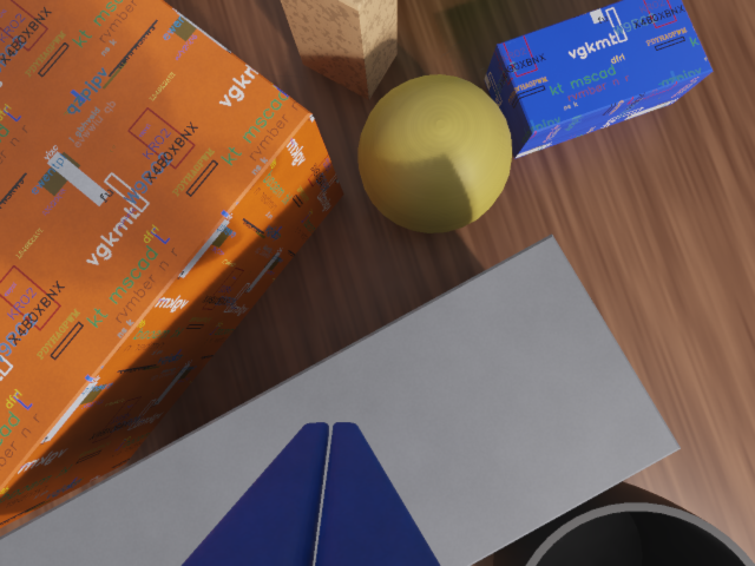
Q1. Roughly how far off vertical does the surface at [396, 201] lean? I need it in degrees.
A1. 28 degrees.

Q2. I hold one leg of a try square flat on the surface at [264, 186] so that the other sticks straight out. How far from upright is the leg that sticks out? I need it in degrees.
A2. 90 degrees.

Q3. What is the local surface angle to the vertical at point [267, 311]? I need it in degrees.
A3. 90 degrees.

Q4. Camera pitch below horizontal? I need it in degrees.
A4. 84 degrees.

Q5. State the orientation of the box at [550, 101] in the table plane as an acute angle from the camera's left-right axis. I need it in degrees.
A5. 19 degrees.

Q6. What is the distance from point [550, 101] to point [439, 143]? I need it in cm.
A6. 7 cm.

